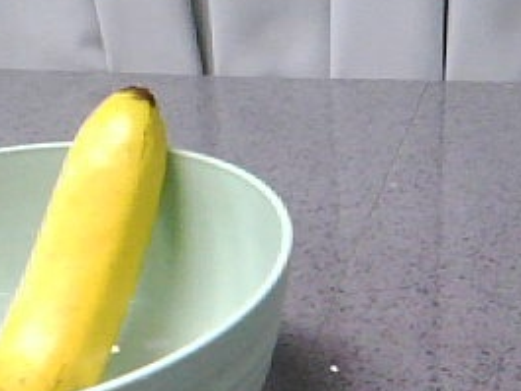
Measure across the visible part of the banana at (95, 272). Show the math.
Real size ≈ 4.1 cm
Edges: (33, 245), (134, 289)
Apparent size = √((134 − 33)² + (289 − 245)²) = 110 px
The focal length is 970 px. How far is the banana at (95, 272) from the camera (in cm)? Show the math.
Distance from the camera = focal length × real size / apparent size = 970 × 4.1 / 110 = 36.2 cm
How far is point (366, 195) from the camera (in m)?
0.569
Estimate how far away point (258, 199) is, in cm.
35.6
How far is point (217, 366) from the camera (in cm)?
27.7
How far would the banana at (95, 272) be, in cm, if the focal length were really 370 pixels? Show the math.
Distance from the camera = focal length × real size / apparent size = 370 × 4.1 / 110 = 13.8 cm
